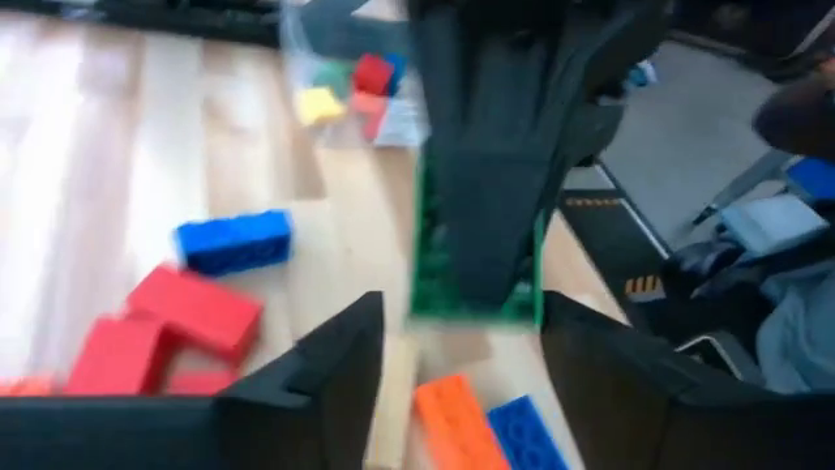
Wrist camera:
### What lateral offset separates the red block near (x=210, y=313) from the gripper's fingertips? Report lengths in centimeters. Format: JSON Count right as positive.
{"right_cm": -12}

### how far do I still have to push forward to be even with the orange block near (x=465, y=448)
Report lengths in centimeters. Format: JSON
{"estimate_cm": 8}

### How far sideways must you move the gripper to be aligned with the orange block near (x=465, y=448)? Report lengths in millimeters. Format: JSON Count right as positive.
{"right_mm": 13}

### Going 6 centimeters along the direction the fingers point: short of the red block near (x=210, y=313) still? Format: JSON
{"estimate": true}

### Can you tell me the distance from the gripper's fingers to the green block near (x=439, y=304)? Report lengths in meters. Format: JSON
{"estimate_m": 0.01}

